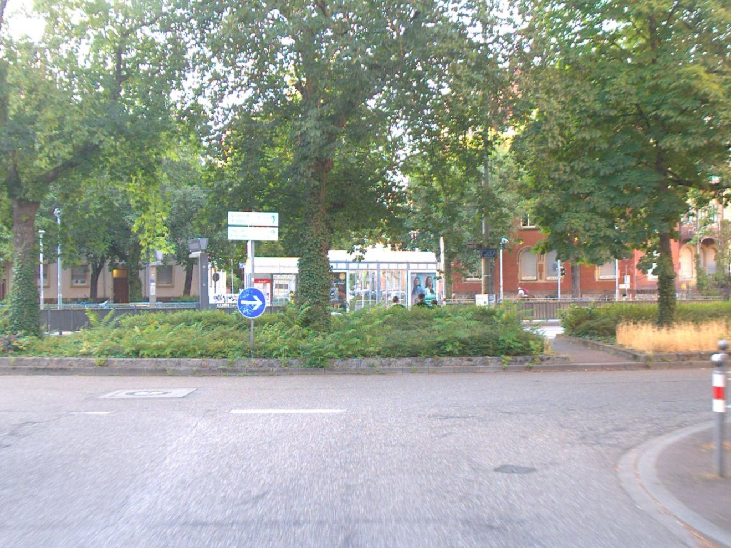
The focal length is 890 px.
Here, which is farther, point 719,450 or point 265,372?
point 265,372

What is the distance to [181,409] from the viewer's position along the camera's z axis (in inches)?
456

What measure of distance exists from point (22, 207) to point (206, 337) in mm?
6125

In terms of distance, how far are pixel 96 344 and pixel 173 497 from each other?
12.5m

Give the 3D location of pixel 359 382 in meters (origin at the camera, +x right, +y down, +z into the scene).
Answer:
(-0.09, 1.74, 15.01)

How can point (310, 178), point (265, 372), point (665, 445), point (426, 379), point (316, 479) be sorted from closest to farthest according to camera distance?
point (316, 479), point (665, 445), point (426, 379), point (265, 372), point (310, 178)

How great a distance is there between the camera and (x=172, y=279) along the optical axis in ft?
239

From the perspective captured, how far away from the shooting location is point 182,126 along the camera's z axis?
2182 cm

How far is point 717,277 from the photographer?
67850 millimetres

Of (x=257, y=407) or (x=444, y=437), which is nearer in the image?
(x=444, y=437)

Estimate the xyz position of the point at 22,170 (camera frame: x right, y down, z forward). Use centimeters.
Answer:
(-739, -213, 1940)

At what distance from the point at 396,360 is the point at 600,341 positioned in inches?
248

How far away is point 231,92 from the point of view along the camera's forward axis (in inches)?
866

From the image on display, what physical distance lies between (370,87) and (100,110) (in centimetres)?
691

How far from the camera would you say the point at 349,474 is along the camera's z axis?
7.35 meters

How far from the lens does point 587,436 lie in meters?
9.31

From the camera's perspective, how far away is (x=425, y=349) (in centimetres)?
1786

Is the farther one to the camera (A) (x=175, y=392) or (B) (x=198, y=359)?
(B) (x=198, y=359)

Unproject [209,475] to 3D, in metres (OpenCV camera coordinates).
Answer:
(-1.29, 1.57, 7.33)

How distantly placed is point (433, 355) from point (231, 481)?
35.8ft

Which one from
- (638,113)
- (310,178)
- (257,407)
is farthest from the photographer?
(638,113)

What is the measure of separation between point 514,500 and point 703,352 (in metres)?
13.6

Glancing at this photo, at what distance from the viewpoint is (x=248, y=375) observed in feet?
57.3
